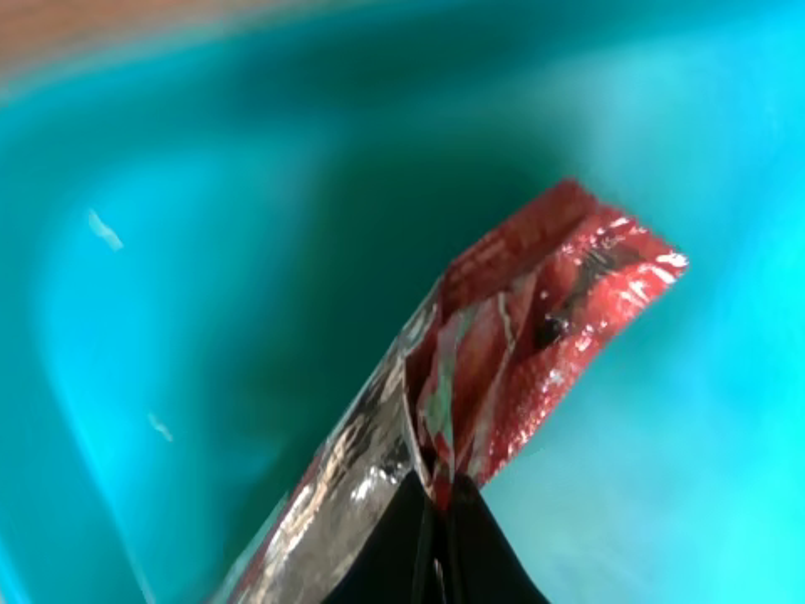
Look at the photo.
how far in front of the tool tip is the wrapper, along the approach
9 mm

how far is the teal tray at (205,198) in front of gripper along the direction its pointing
23 mm

Please check if the fingers are aligned to the wrapper within 20 mm.
No

Tell me which way, left or right, the TCP should go for the teal tray.
Left

